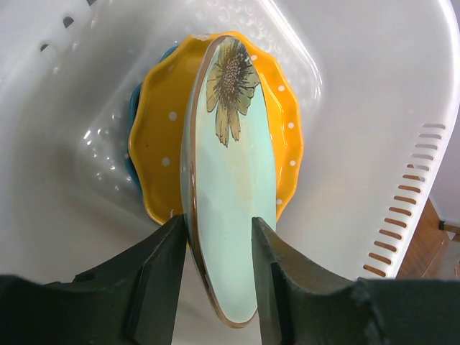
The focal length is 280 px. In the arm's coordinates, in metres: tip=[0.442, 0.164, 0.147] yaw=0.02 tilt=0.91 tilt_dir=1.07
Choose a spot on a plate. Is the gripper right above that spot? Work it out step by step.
Plate: pixel (155, 136)
Spot straight below the gripper: (219, 221)
Error right in the image ≈ -0.003 m
Error up in the image ≈ 0.048 m
Image right, in the arm's axes = (cos(yaw), sin(yaw)) = (cos(0.02), sin(0.02)) = (1.000, 0.020)
Image up, in the arm's axes = (-sin(yaw), cos(yaw)) = (-0.020, 1.000)
Move = error right · image right + error up · image up = -0.003 · (1.000, 0.020) + 0.048 · (-0.020, 1.000) = (-0.004, 0.048) m
Target = tip + move = (0.442, 0.164) + (-0.004, 0.048) = (0.438, 0.212) m
Length of the move = √((-0.004)² + 0.048²) = 0.048 m
Lined up (within 0.02 m)? 0.048 ≥ 0.02, so no
